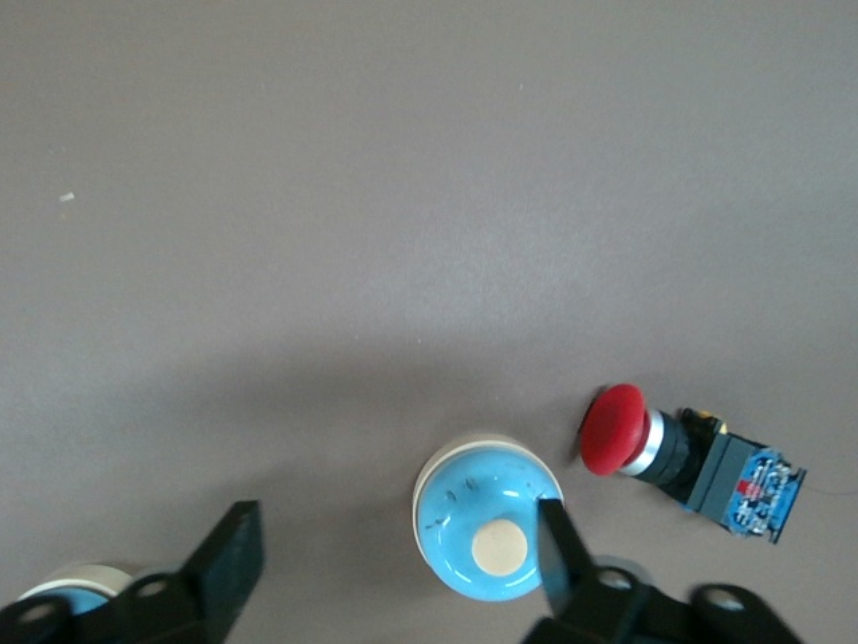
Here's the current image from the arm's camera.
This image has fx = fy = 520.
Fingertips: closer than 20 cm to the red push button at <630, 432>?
yes
